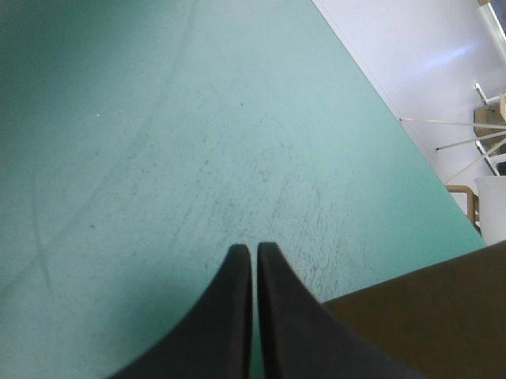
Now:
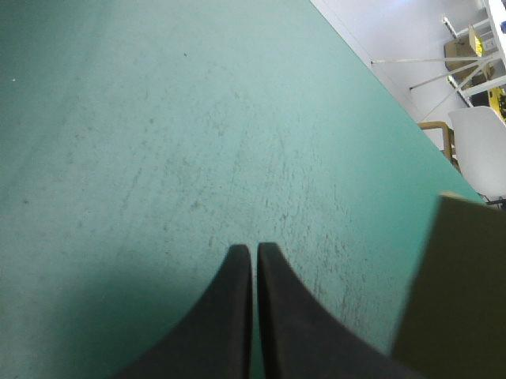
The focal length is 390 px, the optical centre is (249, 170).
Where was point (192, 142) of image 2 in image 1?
[239, 186]
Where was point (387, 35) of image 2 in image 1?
[418, 94]
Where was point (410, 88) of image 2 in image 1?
[437, 149]
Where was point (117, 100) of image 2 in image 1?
[179, 141]
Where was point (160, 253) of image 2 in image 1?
[199, 290]
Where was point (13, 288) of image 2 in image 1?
[71, 307]
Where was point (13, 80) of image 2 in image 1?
[98, 115]
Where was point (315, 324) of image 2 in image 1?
on the gripper
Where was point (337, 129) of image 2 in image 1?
[370, 187]
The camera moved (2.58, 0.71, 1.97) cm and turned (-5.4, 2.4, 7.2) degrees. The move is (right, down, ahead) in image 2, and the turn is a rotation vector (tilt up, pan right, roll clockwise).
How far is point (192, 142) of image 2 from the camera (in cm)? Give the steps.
Same point in image 1: (239, 186)
Lens distortion: small
Without the rotation = (239, 186) rotated by (5.4, -2.4, -7.2) degrees = (222, 151)
Shift in x = 222 - 192 = 30 px
Pixels from centre = 222 - 249 = -27 px
Depth = (focal length * move right - pixels from centre * move ahead) / shift = (390 * 2.58 - (-27) * 1.97) / 30 = (1006.2 - (-53.19)) / 30 = 1059.39 / 30 = 35.3 cm
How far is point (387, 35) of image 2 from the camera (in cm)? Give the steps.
Same point in image 1: (418, 94)
Lens distortion: small
Without the rotation = (418, 94) rotated by (5.4, -2.4, -7.2) degrees = (390, 37)
Shift in x = 390 - 387 = 3 px, too small to triangulate
Estimated depth ≈ 275.6 cm
